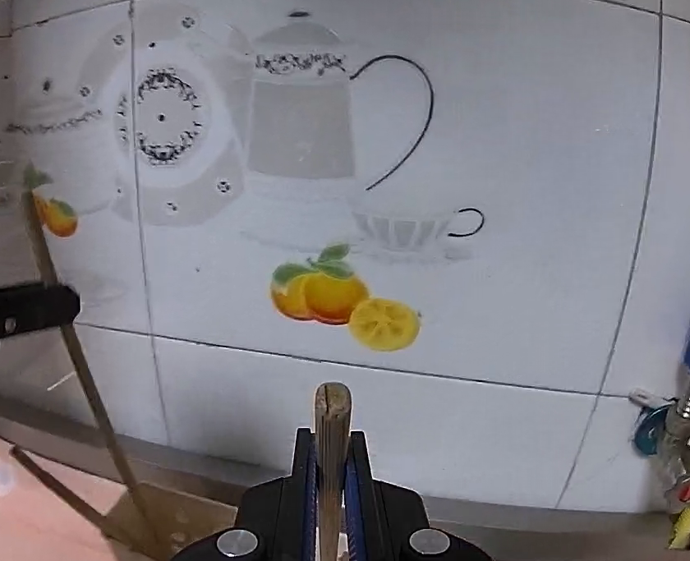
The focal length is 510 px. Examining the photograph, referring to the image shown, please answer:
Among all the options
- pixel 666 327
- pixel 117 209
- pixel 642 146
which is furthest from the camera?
pixel 117 209

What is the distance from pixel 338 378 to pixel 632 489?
25.1 cm

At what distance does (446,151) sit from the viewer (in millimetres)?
278

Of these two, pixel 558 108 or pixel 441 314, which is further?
pixel 441 314

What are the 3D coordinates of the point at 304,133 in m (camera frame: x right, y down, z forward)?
(-0.023, -0.087, 0.291)

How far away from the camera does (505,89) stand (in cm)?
25.9

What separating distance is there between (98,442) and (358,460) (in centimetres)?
38.3

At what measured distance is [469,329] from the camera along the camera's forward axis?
0.312 meters

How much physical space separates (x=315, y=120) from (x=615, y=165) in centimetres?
17.7

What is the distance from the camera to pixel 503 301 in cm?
30.1

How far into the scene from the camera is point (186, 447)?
15.70 inches

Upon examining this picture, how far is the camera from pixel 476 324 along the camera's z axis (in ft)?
1.019

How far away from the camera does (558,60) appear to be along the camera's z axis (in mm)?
246

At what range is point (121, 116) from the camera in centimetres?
30.8

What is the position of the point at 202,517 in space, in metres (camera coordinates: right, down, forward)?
(-0.099, 0.165, 0.316)

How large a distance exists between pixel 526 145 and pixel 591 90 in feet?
0.169

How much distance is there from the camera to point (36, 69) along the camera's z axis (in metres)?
0.306

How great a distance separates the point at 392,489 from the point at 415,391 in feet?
0.805

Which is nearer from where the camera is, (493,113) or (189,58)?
(493,113)

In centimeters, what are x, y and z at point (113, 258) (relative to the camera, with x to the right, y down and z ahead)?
(-17.1, -1.9, 34.8)

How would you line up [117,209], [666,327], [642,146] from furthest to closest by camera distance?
[117,209]
[666,327]
[642,146]

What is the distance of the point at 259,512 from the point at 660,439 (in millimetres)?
316

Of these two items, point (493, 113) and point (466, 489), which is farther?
point (466, 489)
